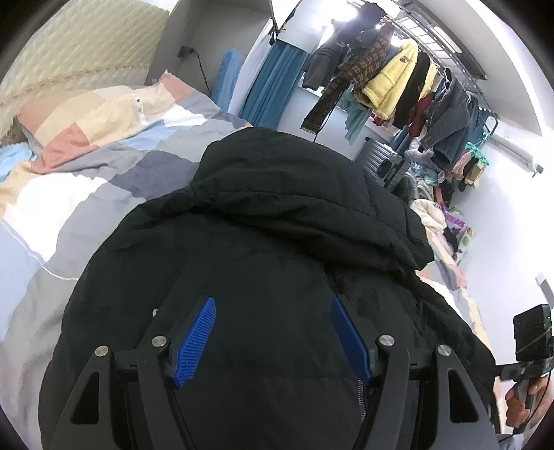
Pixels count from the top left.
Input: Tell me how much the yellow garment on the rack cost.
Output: Can't tell from the photo.
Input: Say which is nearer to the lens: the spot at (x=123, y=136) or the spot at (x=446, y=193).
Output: the spot at (x=123, y=136)
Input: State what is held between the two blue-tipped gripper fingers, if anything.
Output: Nothing, the fingers are open.
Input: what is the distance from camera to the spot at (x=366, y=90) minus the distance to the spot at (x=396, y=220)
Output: 658 mm
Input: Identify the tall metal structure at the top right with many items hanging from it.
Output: It is a clothes rack.
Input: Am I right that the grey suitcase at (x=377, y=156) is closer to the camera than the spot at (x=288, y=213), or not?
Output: no
